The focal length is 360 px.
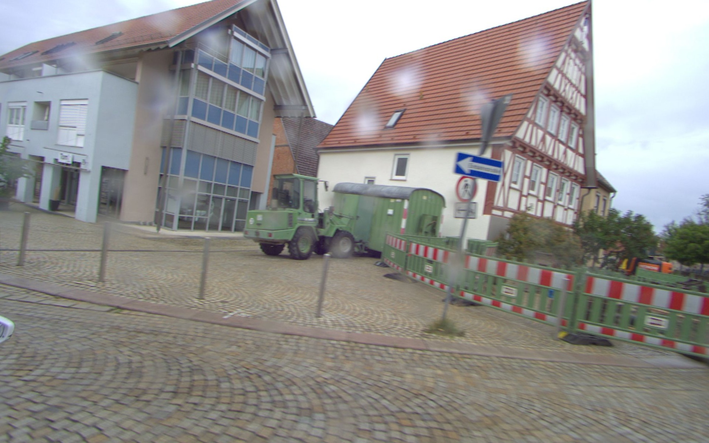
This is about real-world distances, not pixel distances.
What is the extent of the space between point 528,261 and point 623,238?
6190 mm

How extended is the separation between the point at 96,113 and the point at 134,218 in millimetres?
5644

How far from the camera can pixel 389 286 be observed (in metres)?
8.49

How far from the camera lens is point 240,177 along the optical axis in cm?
2357

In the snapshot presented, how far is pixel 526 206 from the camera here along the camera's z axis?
1577cm

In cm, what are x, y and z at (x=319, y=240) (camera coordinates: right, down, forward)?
(-135, 33, 1351)

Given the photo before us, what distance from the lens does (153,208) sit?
2119cm

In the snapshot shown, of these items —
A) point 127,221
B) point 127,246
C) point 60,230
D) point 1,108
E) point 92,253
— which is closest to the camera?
point 92,253

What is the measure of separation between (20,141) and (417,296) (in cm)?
2882

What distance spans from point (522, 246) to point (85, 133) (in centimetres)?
2165

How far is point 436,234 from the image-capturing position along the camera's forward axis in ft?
43.7

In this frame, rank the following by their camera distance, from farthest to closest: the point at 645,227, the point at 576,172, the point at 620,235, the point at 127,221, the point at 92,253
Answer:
1. the point at 127,221
2. the point at 576,172
3. the point at 620,235
4. the point at 645,227
5. the point at 92,253

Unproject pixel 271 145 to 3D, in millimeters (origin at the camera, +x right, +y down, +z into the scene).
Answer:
(-6602, -6491, 28525)

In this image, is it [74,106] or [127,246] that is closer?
[127,246]

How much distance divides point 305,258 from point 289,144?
28923 mm

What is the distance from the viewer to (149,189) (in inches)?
822

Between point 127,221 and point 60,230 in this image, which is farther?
point 127,221

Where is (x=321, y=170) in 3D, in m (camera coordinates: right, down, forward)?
(-2.13, -3.59, 22.43)

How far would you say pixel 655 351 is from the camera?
5.58 m

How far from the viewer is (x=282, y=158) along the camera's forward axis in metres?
39.0

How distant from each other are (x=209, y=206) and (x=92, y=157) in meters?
8.91

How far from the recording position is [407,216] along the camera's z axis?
41.5ft
